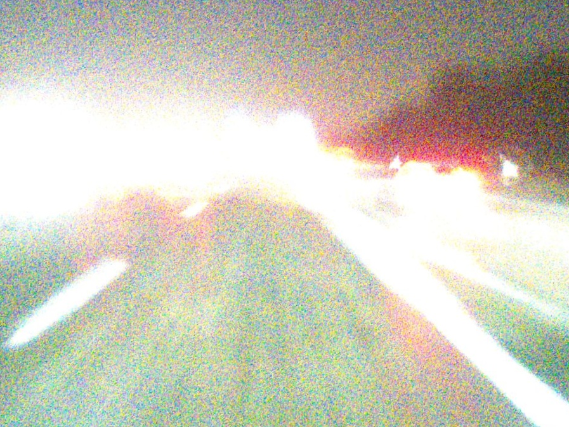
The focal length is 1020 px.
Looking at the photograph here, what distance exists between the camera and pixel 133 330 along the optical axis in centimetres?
879

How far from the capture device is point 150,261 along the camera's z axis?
545 inches

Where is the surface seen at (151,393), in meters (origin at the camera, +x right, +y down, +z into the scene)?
(-0.84, 1.08, 6.54)

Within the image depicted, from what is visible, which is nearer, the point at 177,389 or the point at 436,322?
the point at 177,389

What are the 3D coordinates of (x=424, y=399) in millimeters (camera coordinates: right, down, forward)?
(860, 1085, 6361)

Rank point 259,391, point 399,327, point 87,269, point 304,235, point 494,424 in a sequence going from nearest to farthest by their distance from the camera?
1. point 494,424
2. point 259,391
3. point 399,327
4. point 87,269
5. point 304,235

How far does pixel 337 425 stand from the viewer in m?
5.88

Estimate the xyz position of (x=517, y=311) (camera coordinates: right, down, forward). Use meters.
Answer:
(2.23, 0.90, 9.86)

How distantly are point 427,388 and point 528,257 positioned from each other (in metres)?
8.63

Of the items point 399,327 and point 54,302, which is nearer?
point 399,327

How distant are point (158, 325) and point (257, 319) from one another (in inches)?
36.9

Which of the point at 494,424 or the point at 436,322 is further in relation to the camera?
the point at 436,322

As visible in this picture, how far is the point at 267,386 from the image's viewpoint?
6728 mm

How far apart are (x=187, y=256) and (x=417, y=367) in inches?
312

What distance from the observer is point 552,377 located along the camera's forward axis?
6.85m

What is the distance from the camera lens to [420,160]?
79.8ft

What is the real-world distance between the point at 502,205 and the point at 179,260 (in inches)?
453

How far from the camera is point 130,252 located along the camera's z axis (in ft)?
48.5

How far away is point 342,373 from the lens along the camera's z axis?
7075 mm

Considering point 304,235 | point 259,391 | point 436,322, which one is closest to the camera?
point 259,391

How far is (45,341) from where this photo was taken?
27.2ft

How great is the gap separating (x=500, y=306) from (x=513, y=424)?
450 cm

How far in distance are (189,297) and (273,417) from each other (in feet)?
15.2
